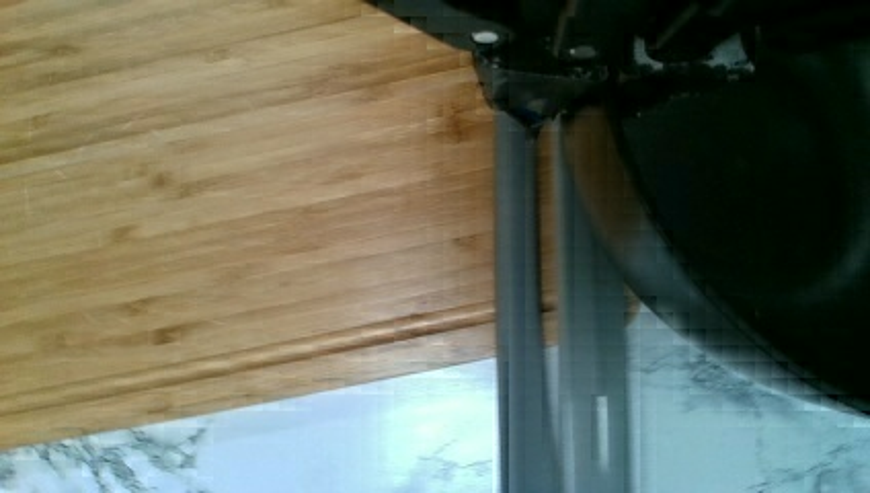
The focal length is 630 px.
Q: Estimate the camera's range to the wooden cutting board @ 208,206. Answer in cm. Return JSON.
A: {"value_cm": 29.6}
